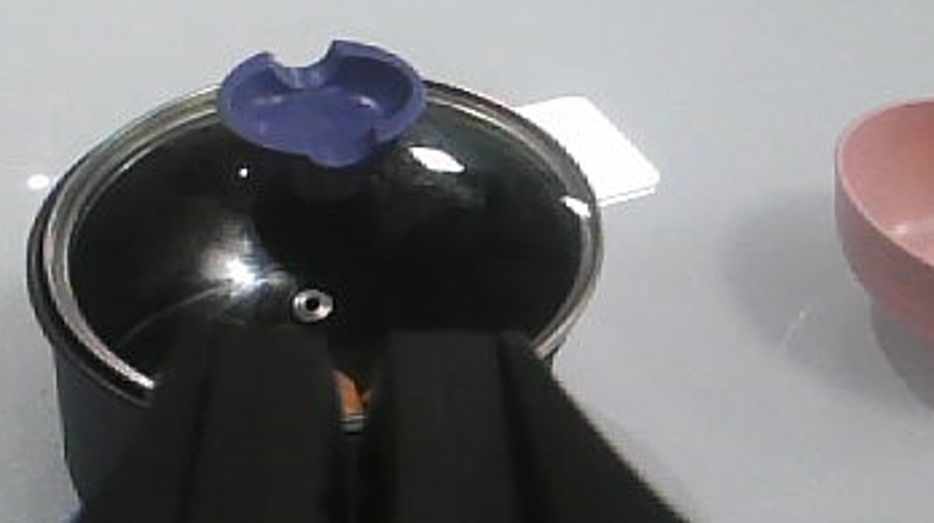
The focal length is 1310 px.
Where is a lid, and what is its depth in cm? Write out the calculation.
Pixel: (489, 189)
Opposite edges: (41, 250), (596, 230)
Apparent size = √((596 - 41)² + (250 - 230)²) = 555 px
Real size ≈ 16.6 cm
Distance from the camera = focal length × real size / apparent size = 1310 × 16.6 / 555 = 39.2 cm
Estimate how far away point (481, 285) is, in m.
0.378
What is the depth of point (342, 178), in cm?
36.8
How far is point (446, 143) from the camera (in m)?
0.432
